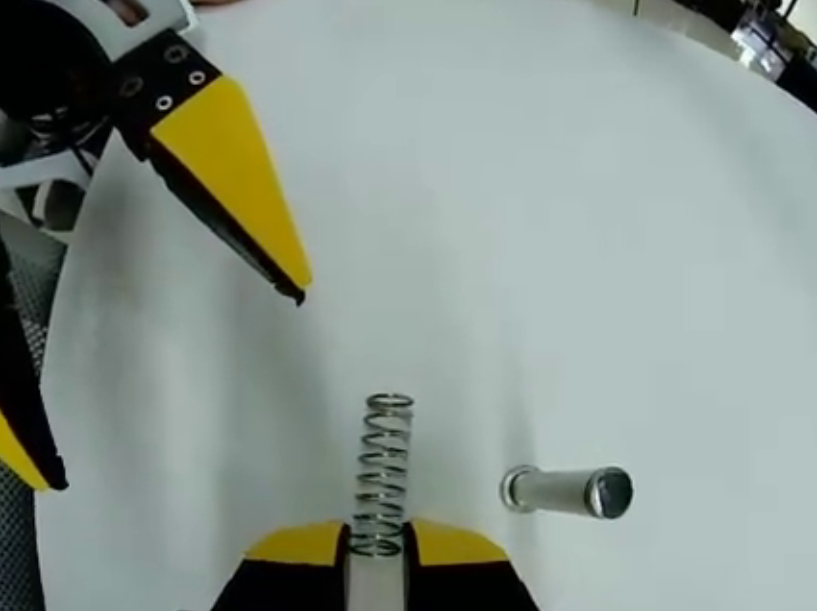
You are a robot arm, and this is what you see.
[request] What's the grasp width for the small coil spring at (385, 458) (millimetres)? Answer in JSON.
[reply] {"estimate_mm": 15}
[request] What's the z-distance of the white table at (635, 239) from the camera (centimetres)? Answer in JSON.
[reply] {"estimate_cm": 15.5}
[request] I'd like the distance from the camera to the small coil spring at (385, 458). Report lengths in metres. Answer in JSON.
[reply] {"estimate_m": 0.123}
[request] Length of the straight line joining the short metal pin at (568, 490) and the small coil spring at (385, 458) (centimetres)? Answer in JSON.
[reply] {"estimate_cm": 5.8}
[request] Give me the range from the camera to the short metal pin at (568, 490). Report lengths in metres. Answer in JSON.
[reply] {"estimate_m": 0.082}
